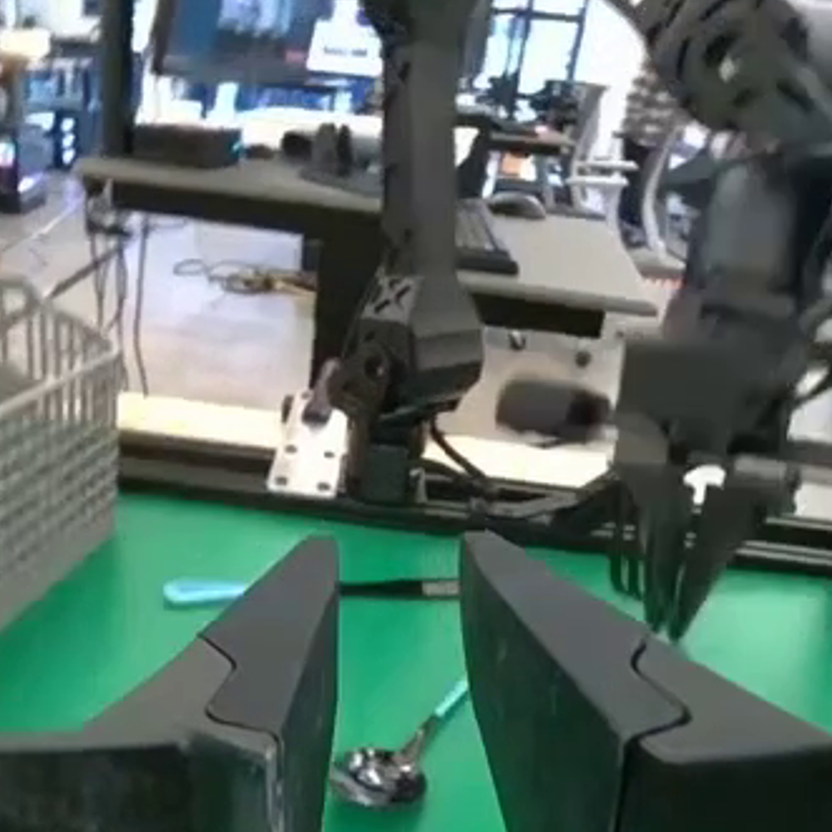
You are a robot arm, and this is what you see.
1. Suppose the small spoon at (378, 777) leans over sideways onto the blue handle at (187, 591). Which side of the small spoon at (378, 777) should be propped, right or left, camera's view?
Left.
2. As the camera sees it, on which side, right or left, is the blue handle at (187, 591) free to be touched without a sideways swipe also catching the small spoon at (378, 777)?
Left.
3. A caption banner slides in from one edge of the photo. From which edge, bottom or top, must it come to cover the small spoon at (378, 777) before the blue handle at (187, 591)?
Bottom.
